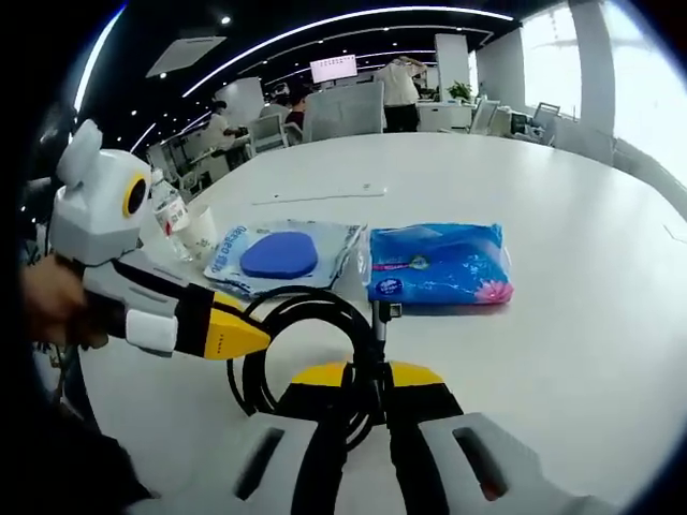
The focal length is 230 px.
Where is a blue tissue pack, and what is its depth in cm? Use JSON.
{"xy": [438, 263], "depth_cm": 20.6}
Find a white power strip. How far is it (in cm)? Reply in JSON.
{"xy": [322, 195], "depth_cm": 41.9}
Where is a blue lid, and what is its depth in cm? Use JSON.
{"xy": [281, 255], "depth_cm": 27.0}
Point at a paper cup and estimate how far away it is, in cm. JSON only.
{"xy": [199, 236], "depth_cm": 26.8}
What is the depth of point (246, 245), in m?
0.301
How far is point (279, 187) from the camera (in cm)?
51.0
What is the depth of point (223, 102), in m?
3.442
